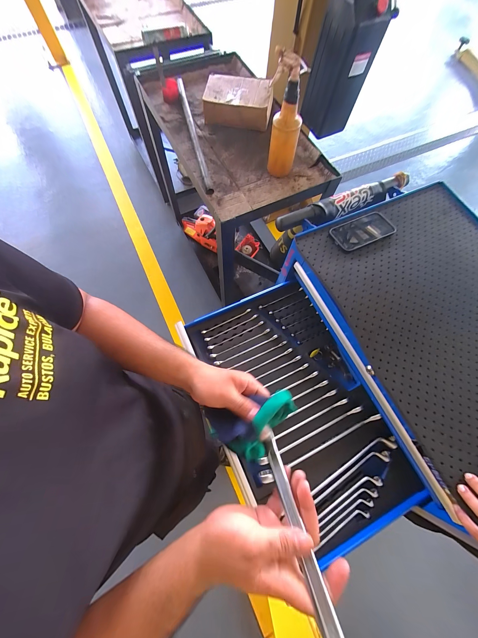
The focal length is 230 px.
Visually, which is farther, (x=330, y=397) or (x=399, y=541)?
(x=399, y=541)

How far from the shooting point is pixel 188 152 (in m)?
0.852

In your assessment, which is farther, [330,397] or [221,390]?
[330,397]

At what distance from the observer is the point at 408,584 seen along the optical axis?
120.7 centimetres

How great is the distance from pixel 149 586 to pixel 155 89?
1449 mm

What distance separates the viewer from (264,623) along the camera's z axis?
1033 millimetres

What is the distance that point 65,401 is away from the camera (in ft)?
0.688

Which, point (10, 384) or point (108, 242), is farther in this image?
point (108, 242)

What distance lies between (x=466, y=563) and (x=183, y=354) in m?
1.864

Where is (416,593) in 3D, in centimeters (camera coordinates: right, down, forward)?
(89.6, 138.8, 117.7)

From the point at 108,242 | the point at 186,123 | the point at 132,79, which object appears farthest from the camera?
the point at 108,242

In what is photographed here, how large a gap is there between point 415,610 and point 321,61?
8.320ft

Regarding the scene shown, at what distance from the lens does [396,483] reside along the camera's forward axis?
52.5 centimetres

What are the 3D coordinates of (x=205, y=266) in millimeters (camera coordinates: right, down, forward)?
(-238, -370, 1639)

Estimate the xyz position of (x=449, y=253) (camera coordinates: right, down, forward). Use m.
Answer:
(0.486, -0.151, 0.536)

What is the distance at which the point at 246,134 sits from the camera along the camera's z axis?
0.932 metres

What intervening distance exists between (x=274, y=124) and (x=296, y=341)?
2.094ft

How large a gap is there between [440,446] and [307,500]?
32.1 centimetres

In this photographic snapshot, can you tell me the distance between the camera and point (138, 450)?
0.286 meters

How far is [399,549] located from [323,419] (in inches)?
57.06

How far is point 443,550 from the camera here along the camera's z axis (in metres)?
1.219

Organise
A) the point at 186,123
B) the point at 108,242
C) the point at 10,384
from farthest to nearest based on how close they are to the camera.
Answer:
the point at 108,242 → the point at 186,123 → the point at 10,384

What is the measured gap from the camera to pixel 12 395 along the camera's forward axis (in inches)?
6.82
